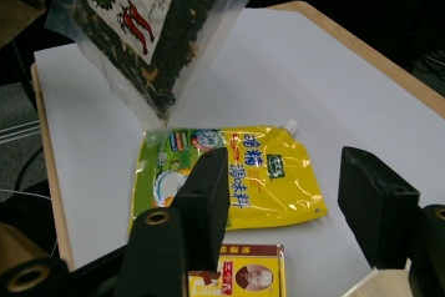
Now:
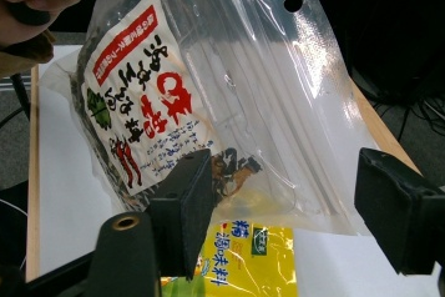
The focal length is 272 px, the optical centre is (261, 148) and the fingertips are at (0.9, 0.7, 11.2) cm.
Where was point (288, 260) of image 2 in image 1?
[309, 177]
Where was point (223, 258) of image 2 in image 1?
[242, 185]
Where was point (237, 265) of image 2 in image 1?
[257, 189]
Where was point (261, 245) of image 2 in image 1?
[277, 169]
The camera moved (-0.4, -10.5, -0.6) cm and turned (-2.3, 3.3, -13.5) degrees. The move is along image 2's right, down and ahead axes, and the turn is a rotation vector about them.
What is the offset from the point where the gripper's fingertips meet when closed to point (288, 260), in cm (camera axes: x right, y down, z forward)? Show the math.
Same point in image 1: (309, 177)
Lens distortion: small
Without the rotation = (309, 177) rotated by (2.3, -3.3, 13.5) degrees = (286, 174)
Disparity in y = 174 - 260 = -86 px
Pixels from centre = 174 - 148 = 26 px
Depth = (focal length * move down - pixels from centre * move ahead) / disparity = (272 * (-10.5) - 26 * (-0.6)) / (-86) = (-2856 - (-15.6)) / (-86) = -2840.4 / (-86) = 33.0 cm
Right of the camera = (x - centre x) * depth / focal length = (288 - 261) * 33.0 / 272 = 3.3 cm
Down from the camera = (y - centre y) * depth / focal length = (260 - 148) * 33.0 / 272 = 13.6 cm
From the fingertips = (right, down, depth) - fingertips = (3.3, 13.6, 33.0) - (0.9, 0.7, 11.2) = (2.4, 12.9, 21.8) cm
Between the fingers? no
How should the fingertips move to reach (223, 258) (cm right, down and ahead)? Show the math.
Same point in image 1: (242, 185)
Lens distortion: small
Without the rotation = (242, 185) rotated by (2.3, -3.3, 13.5) degrees = (220, 167)
Disparity in y = 167 - 258 = -91 px
Pixels from centre = 167 - 148 = 19 px
Depth = (focal length * move down - pixels from centre * move ahead) / disparity = (272 * (-10.5) - 19 * (-0.6)) / (-91) = (-2856 - (-11.4)) / (-91) = -2844.6 / (-91) = 31.3 cm
Right of the camera ~ -4.3 cm
Down from the camera ~ 12.8 cm
From the fingertips = (right, down, depth) - fingertips = (-4.3, 12.8, 31.3) - (0.9, 0.7, 11.2) = (-5.2, 12.1, 20.1) cm
Between the fingers? no
